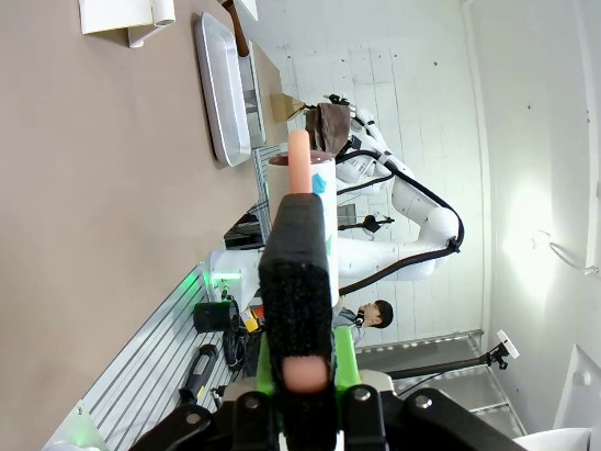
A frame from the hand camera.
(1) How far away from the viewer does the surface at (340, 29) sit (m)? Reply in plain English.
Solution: The range from the camera to the surface at (340, 29) is 3.575 m.
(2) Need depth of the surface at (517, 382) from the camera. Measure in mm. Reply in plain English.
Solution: The camera sees the surface at (517, 382) at a depth of 3279 mm.
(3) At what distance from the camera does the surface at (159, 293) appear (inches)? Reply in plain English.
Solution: In camera coordinates, the surface at (159, 293) has a depth of 20.3 in.
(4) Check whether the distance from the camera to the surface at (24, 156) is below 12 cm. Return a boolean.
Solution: False
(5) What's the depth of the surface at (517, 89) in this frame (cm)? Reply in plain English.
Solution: The camera sees the surface at (517, 89) at a depth of 277.9 cm.
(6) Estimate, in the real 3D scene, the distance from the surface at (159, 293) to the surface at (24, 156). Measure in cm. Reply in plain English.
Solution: The vector from the surface at (159, 293) to the surface at (24, 156) has a length of 28.6 cm.
